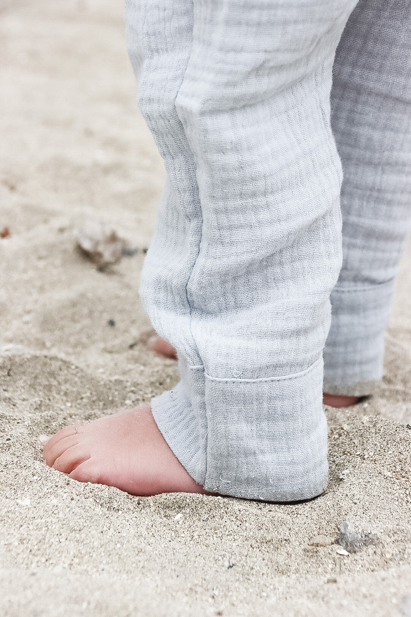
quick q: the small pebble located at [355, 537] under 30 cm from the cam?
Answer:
No.
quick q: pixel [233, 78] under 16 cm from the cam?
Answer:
No.
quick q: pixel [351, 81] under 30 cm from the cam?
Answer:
No.
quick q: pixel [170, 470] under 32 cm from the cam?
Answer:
No.
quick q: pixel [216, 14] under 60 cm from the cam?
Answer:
Yes.
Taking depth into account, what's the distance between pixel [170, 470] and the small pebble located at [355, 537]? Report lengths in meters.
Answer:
0.095 m.
